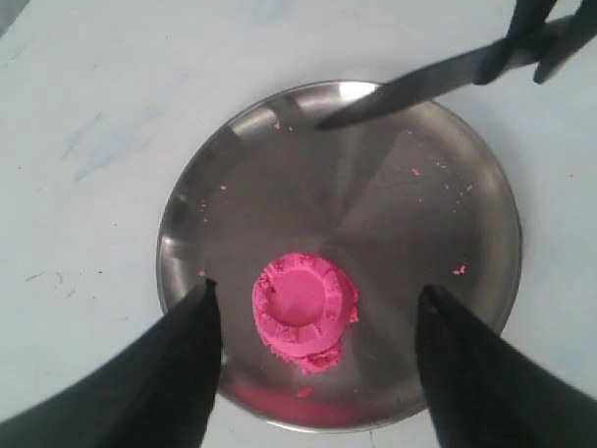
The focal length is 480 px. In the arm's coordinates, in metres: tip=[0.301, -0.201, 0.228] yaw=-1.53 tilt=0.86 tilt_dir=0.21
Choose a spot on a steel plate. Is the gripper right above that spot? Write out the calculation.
Steel plate: pixel (393, 222)
Spot straight below the gripper: (382, 397)
Offset right in the picture ≈ 0.016 m
Offset up in the picture ≈ 0.118 m
Picture right, in the arm's axes = (cos(yaw), sin(yaw)) = (cos(-1.53), sin(-1.53)) = (0.041, -0.999)
Picture up, in the arm's axes = (-sin(yaw), cos(yaw)) = (0.999, 0.041)
Move = offset right · picture right + offset up · picture up = 0.016 · (0.041, -0.999) + 0.118 · (0.999, 0.041) = (0.119, -0.011) m
Goal = tip + move = (0.301, -0.201) + (0.119, -0.011) = (0.420, -0.212) m
Length of the move = √(0.119² + (-0.011)²) = 0.120 m
Lined up (within 0.02 m)? 0.120 ≥ 0.02, so no
